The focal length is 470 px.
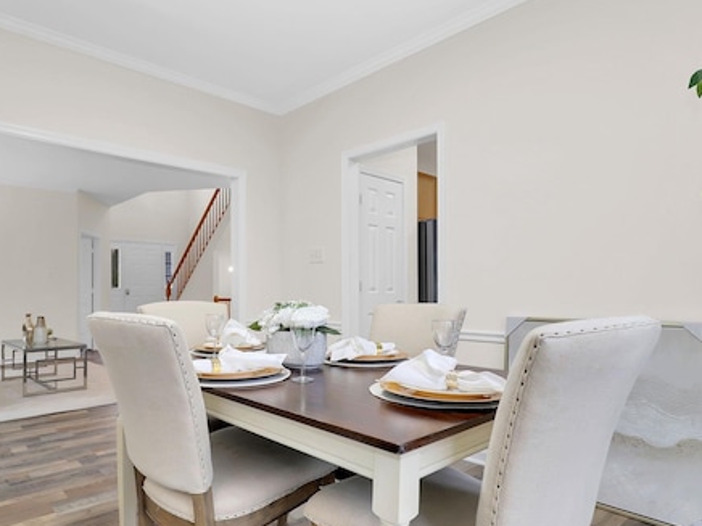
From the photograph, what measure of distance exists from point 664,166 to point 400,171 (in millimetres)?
2333

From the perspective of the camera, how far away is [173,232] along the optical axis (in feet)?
31.3

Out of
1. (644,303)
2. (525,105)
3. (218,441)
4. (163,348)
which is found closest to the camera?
(163,348)

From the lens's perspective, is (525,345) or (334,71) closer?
(525,345)

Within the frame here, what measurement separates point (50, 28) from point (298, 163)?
2018 millimetres

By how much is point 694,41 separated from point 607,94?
13.9 inches

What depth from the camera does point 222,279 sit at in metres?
8.18

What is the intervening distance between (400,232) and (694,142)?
233cm

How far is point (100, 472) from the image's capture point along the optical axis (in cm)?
241

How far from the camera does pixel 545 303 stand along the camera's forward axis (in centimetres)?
269

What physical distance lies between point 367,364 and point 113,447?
203 cm

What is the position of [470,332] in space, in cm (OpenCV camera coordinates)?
(70, 42, 294)

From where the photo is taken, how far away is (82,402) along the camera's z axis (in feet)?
12.4

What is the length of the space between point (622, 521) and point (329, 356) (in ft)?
5.08

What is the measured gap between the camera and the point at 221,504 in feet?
4.02

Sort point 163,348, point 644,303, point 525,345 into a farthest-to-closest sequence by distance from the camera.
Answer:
point 644,303
point 163,348
point 525,345

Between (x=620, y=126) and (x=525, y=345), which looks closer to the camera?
(x=525, y=345)

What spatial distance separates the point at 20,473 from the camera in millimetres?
2328

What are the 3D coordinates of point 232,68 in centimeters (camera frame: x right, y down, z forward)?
(-90, -145, 352)

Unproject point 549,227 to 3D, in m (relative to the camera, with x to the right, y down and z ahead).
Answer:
(1.04, -0.18, 2.70)

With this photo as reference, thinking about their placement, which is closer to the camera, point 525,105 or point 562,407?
point 562,407

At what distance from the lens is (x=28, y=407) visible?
3.55m

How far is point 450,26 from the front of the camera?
312 centimetres
